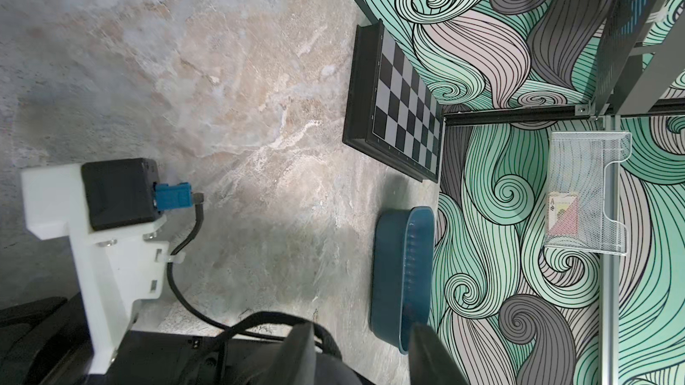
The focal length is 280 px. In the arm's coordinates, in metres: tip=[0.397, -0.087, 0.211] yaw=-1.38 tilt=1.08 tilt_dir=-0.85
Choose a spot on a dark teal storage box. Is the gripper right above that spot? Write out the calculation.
Dark teal storage box: pixel (405, 229)
Going straight down, the gripper lands at: (120, 251)
Gap right in the image ≈ 0.367 m
Gap up in the image ≈ -0.037 m, ignoring height (the point only appears above the landing spot because of the viewpoint)
Image right, in the arm's axes = (cos(yaw), sin(yaw)) = (cos(-1.38), sin(-1.38)) = (0.190, -0.982)
Image up, in the arm's axes = (-sin(yaw), cos(yaw)) = (0.982, 0.190)
Move = gap right · image right + gap up · image up = 0.367 · (0.190, -0.982) + (-0.037) · (0.982, 0.190) = (0.033, -0.367) m
Target = tip + move = (0.397, -0.087) + (0.033, -0.367) = (0.430, -0.454) m
Distance to move = √(0.033² + (-0.367)²) = 0.368 m
Lined up (within 0.02 m)? 0.368 ≥ 0.02, so no
